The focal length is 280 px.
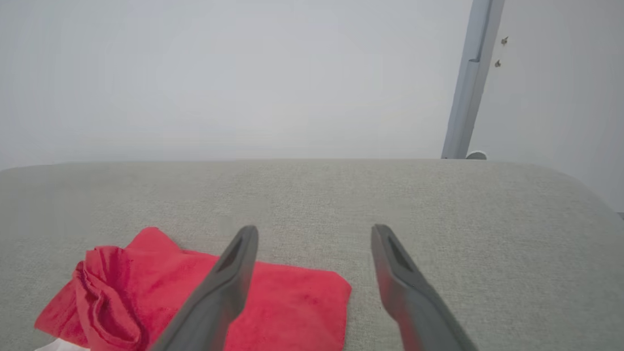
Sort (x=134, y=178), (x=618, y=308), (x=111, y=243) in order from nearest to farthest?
1. (x=618, y=308)
2. (x=111, y=243)
3. (x=134, y=178)

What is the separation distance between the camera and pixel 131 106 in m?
0.622

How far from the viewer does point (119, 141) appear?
0.674 metres

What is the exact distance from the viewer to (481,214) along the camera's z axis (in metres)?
0.301

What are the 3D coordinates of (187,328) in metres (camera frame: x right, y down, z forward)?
(-0.029, 0.035, 0.062)

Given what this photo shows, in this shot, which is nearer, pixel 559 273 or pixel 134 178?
pixel 559 273

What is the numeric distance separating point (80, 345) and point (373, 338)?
209 millimetres

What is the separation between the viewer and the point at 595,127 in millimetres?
560

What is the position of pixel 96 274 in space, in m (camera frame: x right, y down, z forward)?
(-0.167, 0.077, 0.207)

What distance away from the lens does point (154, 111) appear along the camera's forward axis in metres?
0.624

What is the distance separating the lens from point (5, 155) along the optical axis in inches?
28.94

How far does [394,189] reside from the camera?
34.8 centimetres

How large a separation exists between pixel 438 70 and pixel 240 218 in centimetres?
45.1

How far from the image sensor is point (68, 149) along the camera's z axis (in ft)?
2.303

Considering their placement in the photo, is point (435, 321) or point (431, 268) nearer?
point (435, 321)

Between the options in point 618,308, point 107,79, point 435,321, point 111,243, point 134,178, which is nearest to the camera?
point 435,321

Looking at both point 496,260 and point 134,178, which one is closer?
point 496,260

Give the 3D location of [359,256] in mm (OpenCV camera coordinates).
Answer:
(44, 75, 258)

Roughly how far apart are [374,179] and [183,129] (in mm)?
478

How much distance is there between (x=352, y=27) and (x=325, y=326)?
486 millimetres

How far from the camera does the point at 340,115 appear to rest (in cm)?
58.9

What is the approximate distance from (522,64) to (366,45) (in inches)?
11.43

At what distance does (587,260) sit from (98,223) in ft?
1.685
